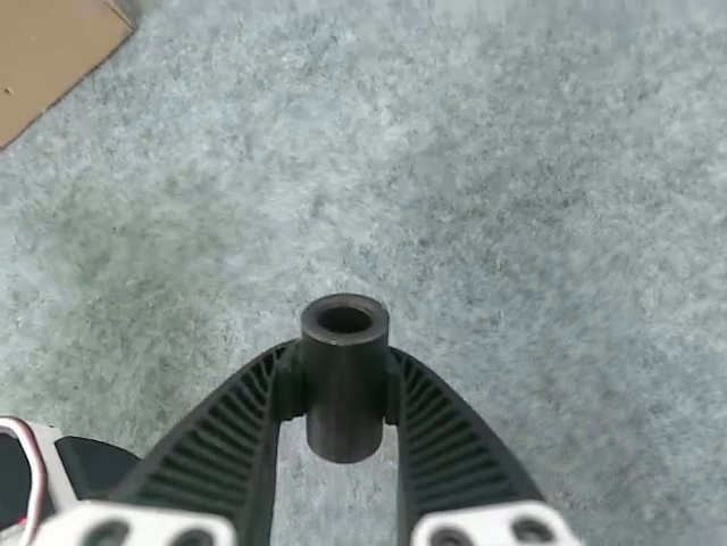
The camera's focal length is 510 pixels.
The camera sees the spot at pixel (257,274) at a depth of 242 millimeters.
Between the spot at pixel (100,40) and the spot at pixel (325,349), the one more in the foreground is the spot at pixel (325,349).
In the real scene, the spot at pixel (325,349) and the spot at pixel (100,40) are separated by 249 millimeters, point to point.
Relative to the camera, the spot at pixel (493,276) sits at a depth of 219 millimeters.
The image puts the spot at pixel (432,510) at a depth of 81 millimeters.
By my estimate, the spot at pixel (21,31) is 241 millimeters from the camera.
